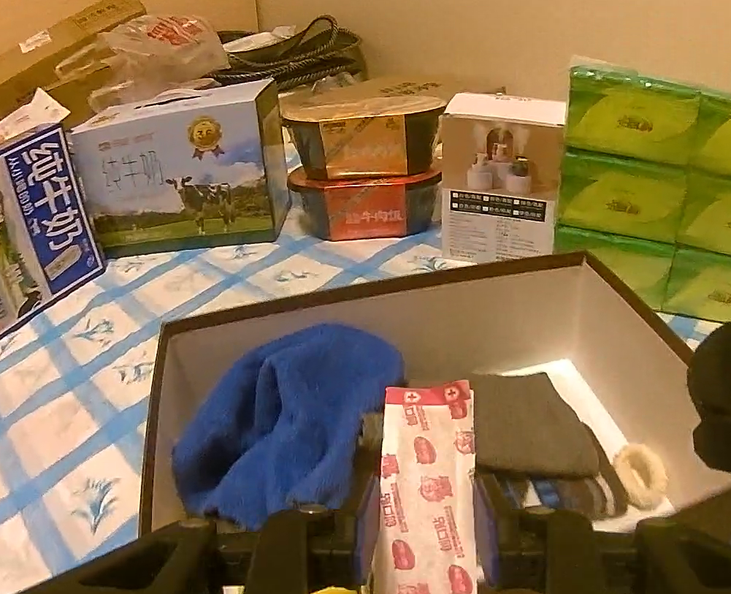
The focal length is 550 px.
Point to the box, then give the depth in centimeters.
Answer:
(371, 320), 41.5 centimeters

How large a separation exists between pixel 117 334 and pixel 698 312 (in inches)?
25.71

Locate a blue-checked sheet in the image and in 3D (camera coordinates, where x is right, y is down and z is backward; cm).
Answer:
(6,473), at (-34.7, 15.4, -41.4)

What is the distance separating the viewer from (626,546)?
3.24 inches

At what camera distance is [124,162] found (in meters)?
0.677

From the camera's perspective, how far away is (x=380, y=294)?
16.01 inches

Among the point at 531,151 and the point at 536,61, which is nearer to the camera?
the point at 531,151

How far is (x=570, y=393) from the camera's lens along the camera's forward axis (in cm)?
44.6

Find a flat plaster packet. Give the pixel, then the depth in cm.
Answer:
(427, 473), 15.4 cm

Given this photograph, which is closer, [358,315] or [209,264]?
[358,315]

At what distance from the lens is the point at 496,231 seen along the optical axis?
0.615 meters

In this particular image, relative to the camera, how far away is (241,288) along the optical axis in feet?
2.100

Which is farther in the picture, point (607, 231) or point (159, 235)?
point (159, 235)

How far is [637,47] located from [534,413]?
90.5cm

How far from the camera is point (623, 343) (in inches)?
15.31

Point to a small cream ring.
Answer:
(641, 470)

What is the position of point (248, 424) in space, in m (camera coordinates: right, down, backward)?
(-0.082, 0.086, -0.364)

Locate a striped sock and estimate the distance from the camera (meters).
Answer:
(572,495), 0.334 meters

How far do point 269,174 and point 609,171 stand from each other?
0.420 metres

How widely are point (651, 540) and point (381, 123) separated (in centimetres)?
60.5

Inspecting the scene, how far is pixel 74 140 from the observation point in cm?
65.5

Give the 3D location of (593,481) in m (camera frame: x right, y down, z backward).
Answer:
(0.159, 0.129, -0.343)
